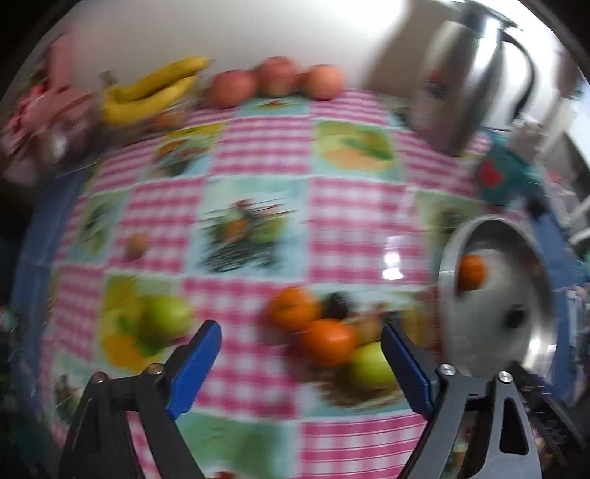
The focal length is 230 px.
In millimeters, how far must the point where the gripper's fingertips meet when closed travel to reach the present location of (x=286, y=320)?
36

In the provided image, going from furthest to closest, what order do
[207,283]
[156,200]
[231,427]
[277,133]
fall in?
[277,133] → [156,200] → [207,283] → [231,427]

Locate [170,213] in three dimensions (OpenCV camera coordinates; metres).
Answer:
(-0.150, -0.054, 0.230)

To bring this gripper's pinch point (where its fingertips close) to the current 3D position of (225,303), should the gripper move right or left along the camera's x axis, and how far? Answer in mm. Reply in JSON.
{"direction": "left", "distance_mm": 66}

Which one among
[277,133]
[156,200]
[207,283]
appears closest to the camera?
[207,283]

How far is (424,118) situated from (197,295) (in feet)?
1.234

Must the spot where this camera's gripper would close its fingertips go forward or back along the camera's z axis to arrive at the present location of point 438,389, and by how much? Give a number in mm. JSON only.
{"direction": "back", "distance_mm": 72}

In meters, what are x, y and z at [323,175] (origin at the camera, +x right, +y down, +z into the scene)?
(0.028, -0.096, 0.245)

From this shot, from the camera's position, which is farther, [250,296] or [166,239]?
[166,239]

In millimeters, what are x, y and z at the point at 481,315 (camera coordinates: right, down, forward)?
(203, 62, 187)

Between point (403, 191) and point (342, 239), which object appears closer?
point (342, 239)

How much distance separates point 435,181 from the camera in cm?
24.8

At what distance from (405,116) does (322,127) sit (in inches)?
6.41

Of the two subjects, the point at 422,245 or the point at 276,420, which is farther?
the point at 422,245

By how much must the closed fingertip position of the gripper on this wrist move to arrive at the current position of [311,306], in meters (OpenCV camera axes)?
(0.010, 0.001, 0.039)

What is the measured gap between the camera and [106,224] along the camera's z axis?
227mm

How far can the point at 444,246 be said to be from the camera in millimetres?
215

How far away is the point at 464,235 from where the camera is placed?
0.603 feet

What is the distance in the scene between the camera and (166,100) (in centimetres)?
24.5

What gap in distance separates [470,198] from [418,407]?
0.988ft

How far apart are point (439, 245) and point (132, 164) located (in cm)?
44.1

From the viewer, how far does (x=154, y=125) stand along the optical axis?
0.273 meters

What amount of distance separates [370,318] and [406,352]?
0.310 ft

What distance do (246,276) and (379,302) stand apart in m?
0.123

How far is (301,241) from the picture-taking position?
0.216 meters

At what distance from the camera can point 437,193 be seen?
0.789 ft

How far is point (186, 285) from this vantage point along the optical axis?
0.201 metres
